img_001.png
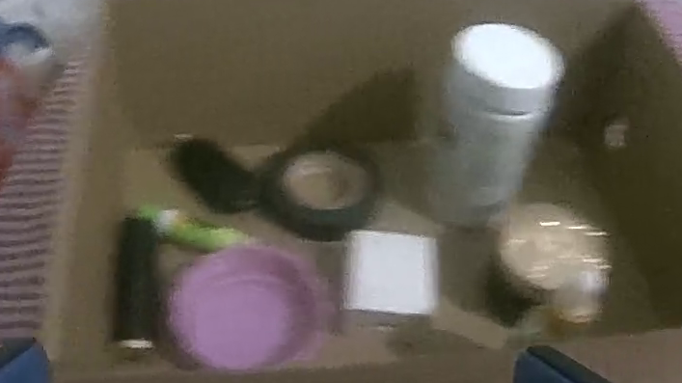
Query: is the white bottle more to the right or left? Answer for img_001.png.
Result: right
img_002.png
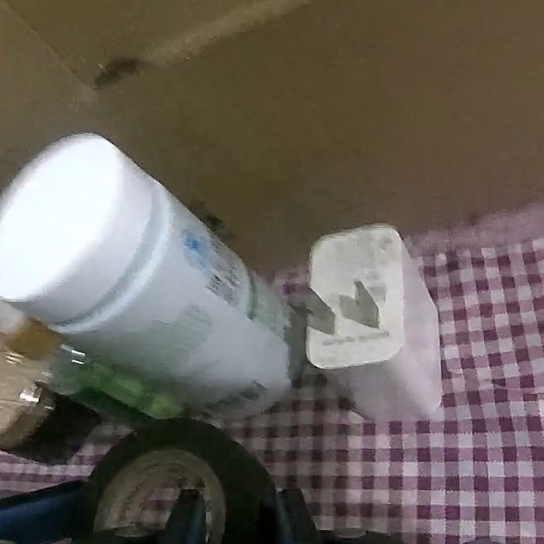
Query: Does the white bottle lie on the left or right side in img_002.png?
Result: left
